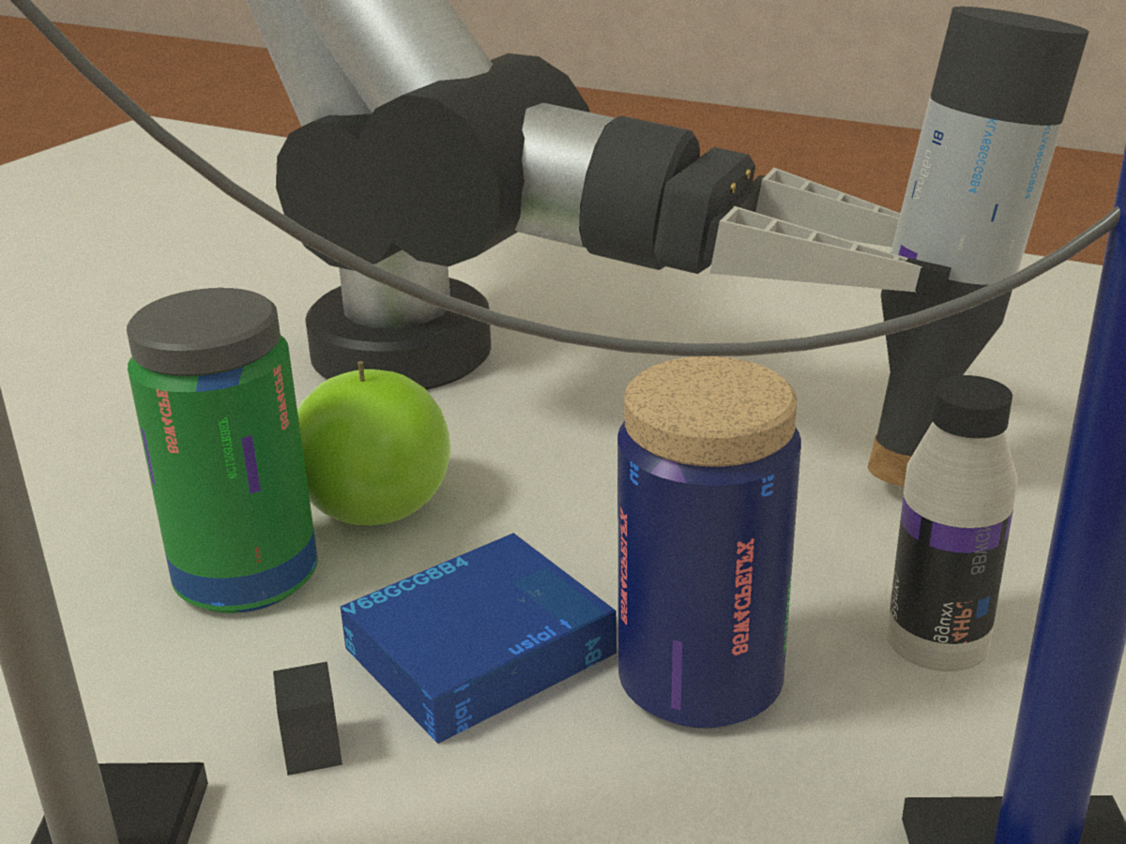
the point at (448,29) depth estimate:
680 millimetres.
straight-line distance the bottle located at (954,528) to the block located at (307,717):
268 millimetres.
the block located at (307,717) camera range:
505 millimetres.
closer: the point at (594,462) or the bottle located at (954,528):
The bottle located at (954,528).
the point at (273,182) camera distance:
1171 millimetres.
